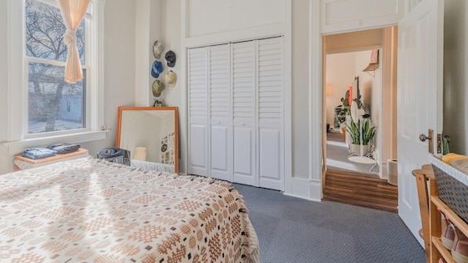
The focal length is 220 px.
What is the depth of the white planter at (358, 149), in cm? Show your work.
Endpoints: (349, 149), (368, 151)
True size ≈ 37.0 cm
Size in pixels = sqrt((368 - 349)^2 + (151 - 149)^2) = 19 px
Distance = focal length * true size / size in pixels = 220 * 37.0 / 19 = 428.4 cm
